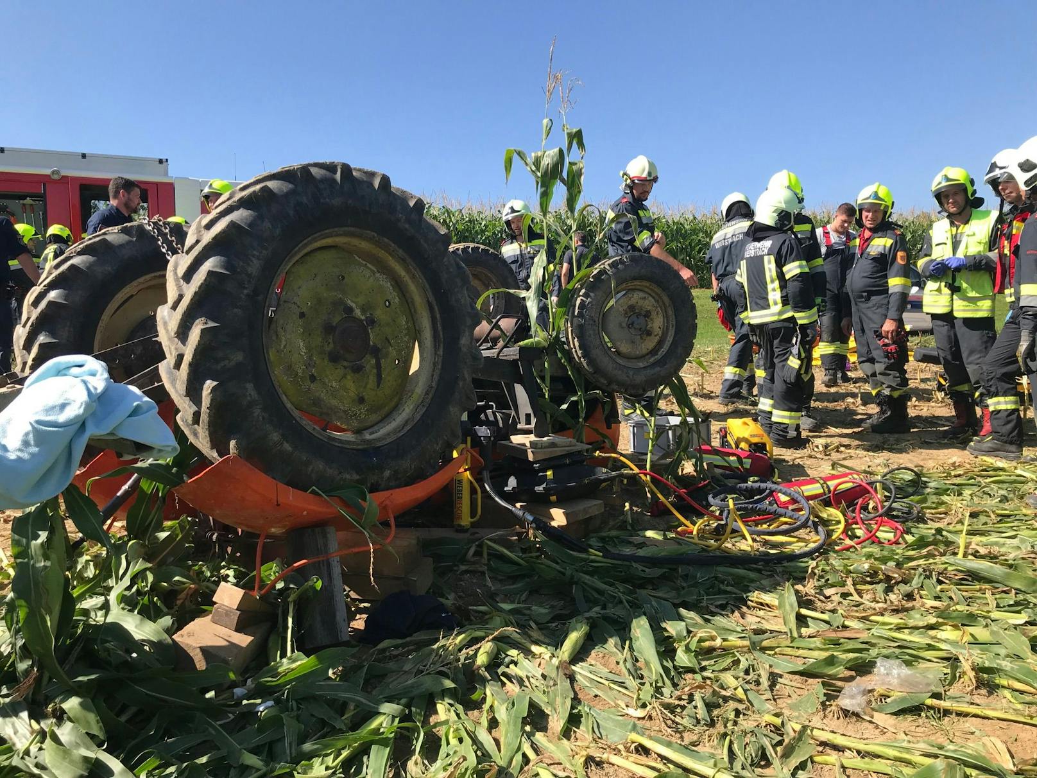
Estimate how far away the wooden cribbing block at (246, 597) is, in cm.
246.3
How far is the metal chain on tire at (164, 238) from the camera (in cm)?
335.7
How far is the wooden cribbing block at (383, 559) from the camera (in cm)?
305.7
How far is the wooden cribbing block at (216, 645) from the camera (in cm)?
234.4
